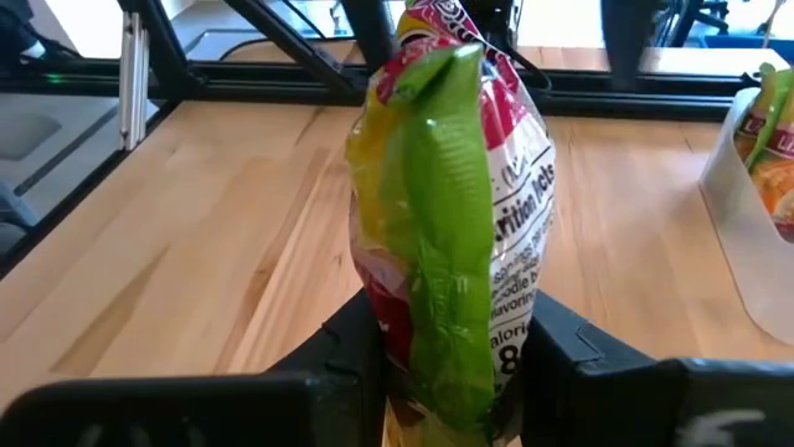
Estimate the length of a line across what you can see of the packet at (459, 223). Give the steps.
Real size: about 3.6 cm
Edge pixels: (350, 223), (550, 223)
Size in the image = 550 - 350 = 200 px
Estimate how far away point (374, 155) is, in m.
0.067
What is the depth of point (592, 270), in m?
0.313
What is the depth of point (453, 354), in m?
0.068
